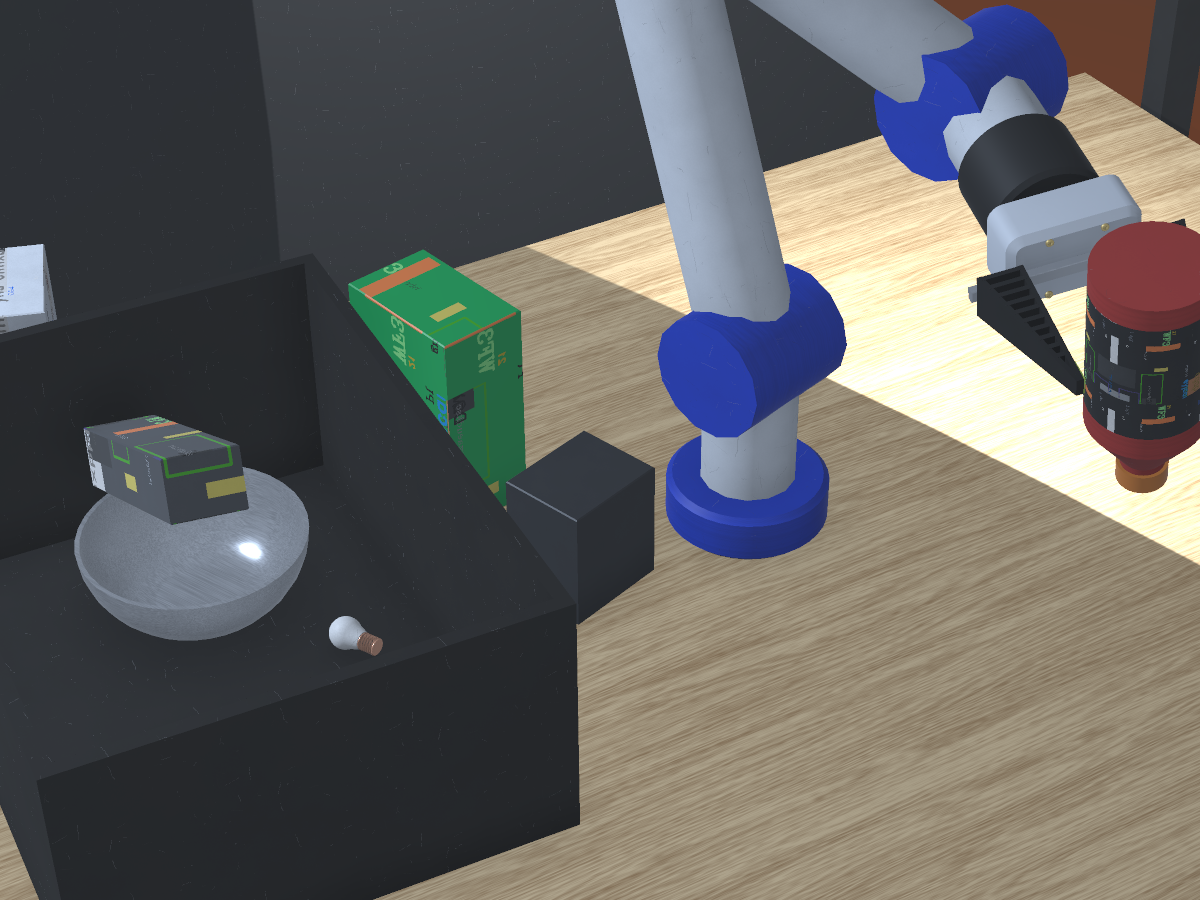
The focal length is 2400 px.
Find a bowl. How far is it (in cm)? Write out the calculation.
Pixel: (194, 562)
Opposite edges: (84, 580), (308, 537)
Span in pixels = √((308 - 84)² + (580 - 537)²) = 228 px
True span ≈ 14.6 cm
Depth = focal length · true span / span in pixels = 2400 · 14.6 / 228 = 153.7 cm
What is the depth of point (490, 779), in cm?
135.1
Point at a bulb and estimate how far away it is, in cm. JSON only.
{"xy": [353, 636], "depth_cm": 151.3}
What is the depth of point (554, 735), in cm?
135.5
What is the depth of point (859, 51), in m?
1.467
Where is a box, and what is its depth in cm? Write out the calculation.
Pixel: (588, 518)
Opposite edges: (552, 451), (638, 580)
Span in pixels = √((638 - 552)² + (580 - 451)²) = 155 px
True span ≈ 10.5 cm
Depth = focal length · true span / span in pixels = 2400 · 10.5 / 155 = 162.6 cm
